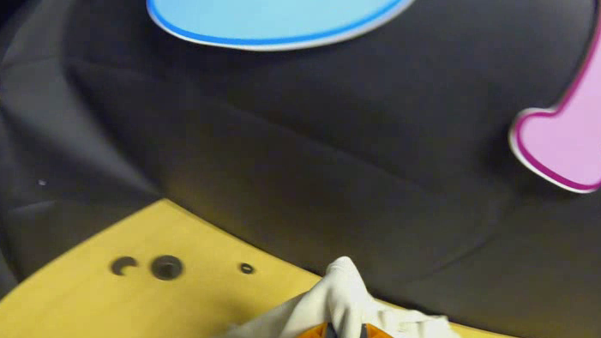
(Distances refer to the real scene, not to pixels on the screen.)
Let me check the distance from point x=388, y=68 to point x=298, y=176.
Roughly 145 mm in a straight line.
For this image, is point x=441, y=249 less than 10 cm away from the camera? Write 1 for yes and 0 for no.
0
